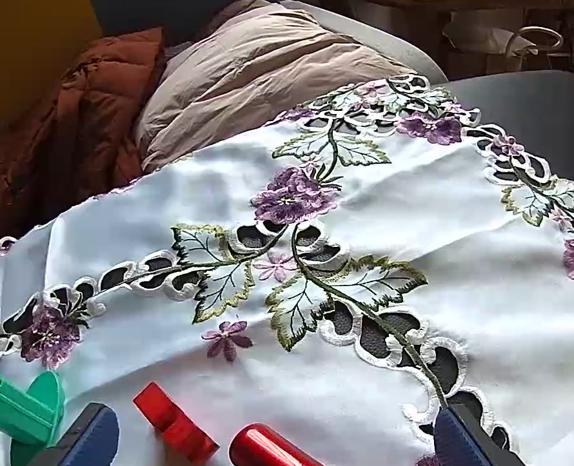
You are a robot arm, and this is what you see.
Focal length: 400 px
### Between the white embroidered cloth at (503, 294) and the red block at (174, 431), which is further from where the shot was taken? Tell me briefly.
The white embroidered cloth is farther.

### Between pixel (166, 2) and pixel (232, 401), which is further from where the shot was taken? Tell me briefly.
Pixel (166, 2) is farther.

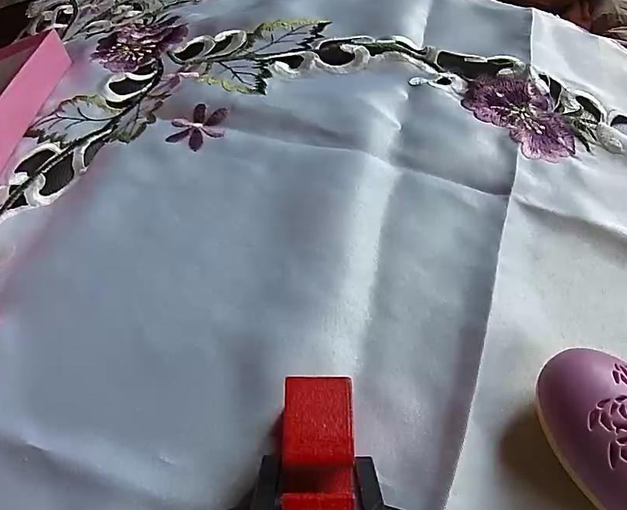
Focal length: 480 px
### Between the red block at (317, 463) and pixel (111, 351), which is further from where the shot was taken? Tell me briefly.
Pixel (111, 351) is farther.

### Between pixel (287, 247) and pixel (95, 449), which is further from where the shot was taken? Tell me briefly.
Pixel (287, 247) is farther.

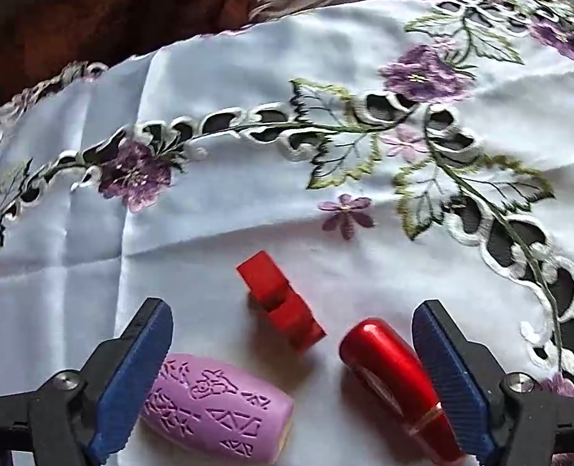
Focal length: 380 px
### Between pixel (335, 290) and the red block at (284, 306), which is further from where the shot was taken? Tell me briefly.
Pixel (335, 290) is farther.

### Between pixel (7, 403) and pixel (56, 317), which is further from where the shot was taken? Tell me briefly.
Pixel (56, 317) is farther.

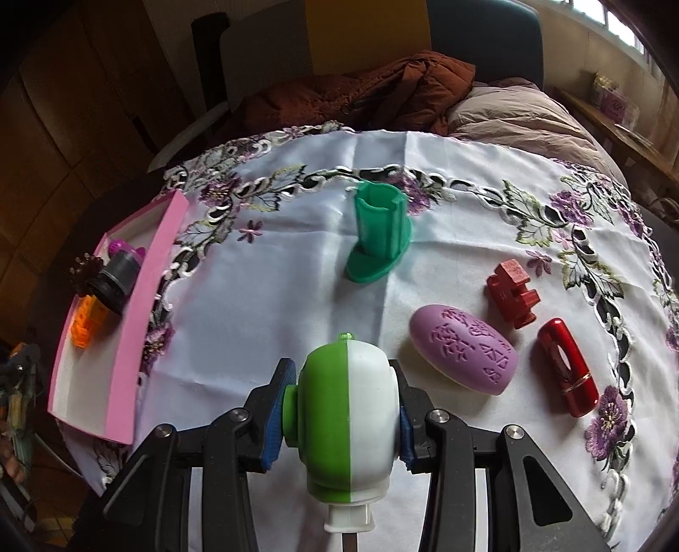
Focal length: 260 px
### Between the pink tray at (146, 297) and the green-and-white plastic toy at (348, 418), which is further from where the shot was taken? Tell me briefly.
The pink tray is farther.

### Between pixel (495, 137) and pixel (248, 276), which is further from where the shot was taken? Tell me briefly.
Pixel (495, 137) is farther.

